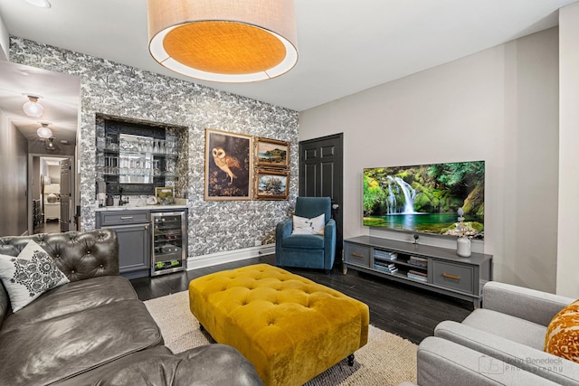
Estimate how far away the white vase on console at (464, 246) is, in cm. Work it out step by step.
Endpoints: (464, 235), (464, 257)
Real size ≈ 23.2 cm
Apparent size = 257 − 235 = 22 px
Focal length ≈ 260 px
Distance = focal length × real size / apparent size = 260 × 23.2 / 22 = 274.2 cm
